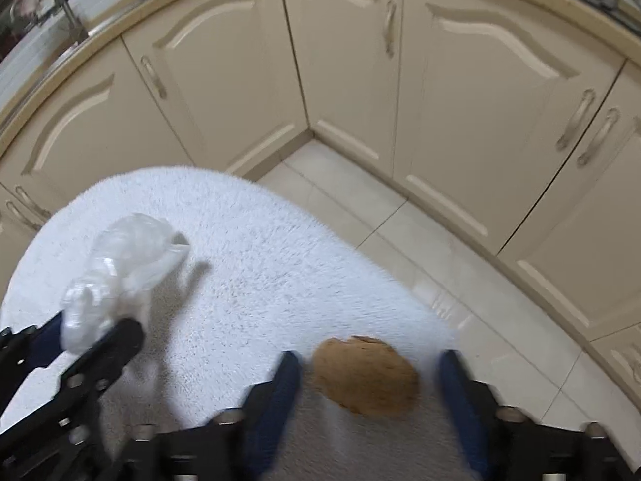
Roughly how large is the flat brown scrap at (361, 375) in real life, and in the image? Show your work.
Real size ≈ 4.0 cm
Edges: (310, 375), (419, 377)
Size in the image = √((419 - 310)² + (377 - 375)²) = 109 px
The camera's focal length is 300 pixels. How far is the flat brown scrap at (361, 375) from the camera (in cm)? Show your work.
Distance = focal length × real size / size in the image = 300 × 4.0 / 109 = 11.0 cm
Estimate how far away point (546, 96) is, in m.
0.359
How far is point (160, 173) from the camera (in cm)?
16.1
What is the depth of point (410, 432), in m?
0.105
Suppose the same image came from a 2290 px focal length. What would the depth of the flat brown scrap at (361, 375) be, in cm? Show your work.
Distance = focal length × real size / size in the image = 2290 × 4.0 / 109 = 84.0 cm
